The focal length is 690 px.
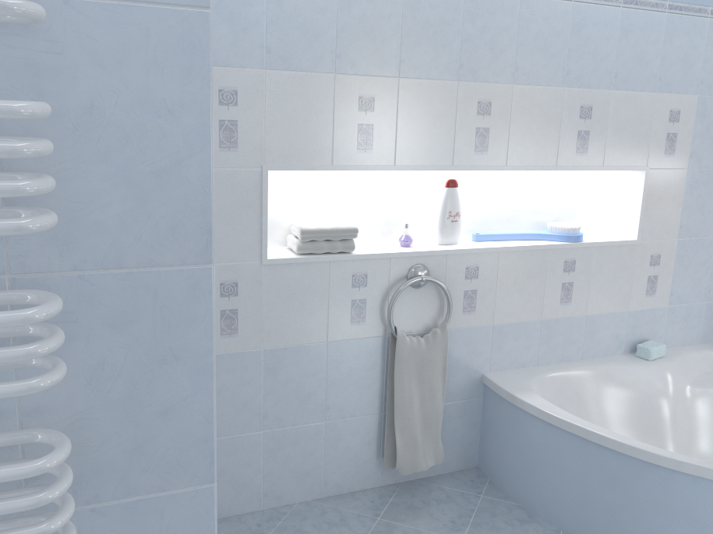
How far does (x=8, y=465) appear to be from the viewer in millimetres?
782

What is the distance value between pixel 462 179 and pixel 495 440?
1125mm

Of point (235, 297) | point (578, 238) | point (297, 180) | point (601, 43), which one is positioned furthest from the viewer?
point (578, 238)

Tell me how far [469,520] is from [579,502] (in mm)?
423

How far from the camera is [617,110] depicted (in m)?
2.96

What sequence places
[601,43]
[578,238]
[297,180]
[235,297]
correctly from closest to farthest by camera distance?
[235,297], [297,180], [601,43], [578,238]

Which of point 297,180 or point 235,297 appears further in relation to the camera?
point 297,180

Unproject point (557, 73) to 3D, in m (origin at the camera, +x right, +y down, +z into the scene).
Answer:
(0.82, -0.79, 2.80)

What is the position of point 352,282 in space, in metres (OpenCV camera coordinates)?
(-0.01, 0.06, 2.65)

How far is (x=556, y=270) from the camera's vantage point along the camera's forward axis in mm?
3027

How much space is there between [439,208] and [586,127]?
28.7 inches

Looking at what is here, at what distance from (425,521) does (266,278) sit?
3.70 ft

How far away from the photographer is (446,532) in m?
2.61

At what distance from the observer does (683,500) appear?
91.4 inches

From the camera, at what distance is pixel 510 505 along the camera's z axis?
2.80 m

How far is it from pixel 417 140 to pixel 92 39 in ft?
6.18

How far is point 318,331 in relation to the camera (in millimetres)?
2638

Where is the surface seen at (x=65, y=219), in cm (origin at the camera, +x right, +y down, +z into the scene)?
(-36, -6, 86)

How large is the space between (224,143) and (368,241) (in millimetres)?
777

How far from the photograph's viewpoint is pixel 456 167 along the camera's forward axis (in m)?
2.71

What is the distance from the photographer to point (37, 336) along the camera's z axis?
2.73ft

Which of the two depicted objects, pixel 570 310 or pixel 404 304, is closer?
pixel 404 304

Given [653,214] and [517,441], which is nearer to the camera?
[517,441]
